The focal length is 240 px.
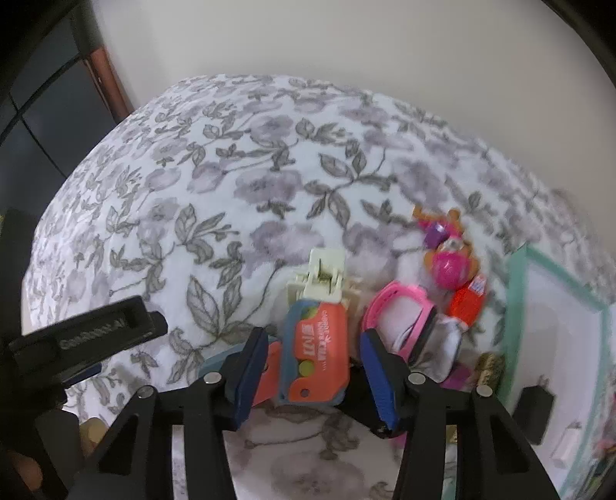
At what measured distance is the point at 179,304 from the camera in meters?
0.19

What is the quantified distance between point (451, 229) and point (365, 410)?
0.529ft

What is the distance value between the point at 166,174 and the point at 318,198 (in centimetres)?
21.5

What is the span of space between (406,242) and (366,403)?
0.459 feet

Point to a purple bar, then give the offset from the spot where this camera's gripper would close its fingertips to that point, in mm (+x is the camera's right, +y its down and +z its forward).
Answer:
(456, 379), offset (110, 47, 14)

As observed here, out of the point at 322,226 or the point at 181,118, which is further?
the point at 181,118

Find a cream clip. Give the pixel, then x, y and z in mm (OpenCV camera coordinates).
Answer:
(323,277), at (7, 4, 147)

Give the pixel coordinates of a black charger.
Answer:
(535, 408)

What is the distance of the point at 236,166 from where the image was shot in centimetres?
25.1

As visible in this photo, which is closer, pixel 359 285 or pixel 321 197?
pixel 359 285

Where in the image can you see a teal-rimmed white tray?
(518, 308)

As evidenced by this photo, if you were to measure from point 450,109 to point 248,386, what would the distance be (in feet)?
1.54

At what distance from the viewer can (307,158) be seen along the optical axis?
0.25m

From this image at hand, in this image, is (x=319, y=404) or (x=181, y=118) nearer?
(x=319, y=404)

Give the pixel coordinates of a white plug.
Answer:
[566, 446]

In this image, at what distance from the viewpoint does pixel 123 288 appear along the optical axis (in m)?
0.19

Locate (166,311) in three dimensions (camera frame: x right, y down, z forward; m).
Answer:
(-0.132, 0.037, 0.183)

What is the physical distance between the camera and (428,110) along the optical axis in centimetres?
31.8

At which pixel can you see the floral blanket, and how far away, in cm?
[239, 200], 22.8 cm

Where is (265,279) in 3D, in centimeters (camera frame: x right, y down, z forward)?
(-3.8, 0.7, 19.3)

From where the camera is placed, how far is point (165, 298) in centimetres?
18.8

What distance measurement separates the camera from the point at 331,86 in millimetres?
336

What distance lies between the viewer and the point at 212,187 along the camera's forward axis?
0.781 feet
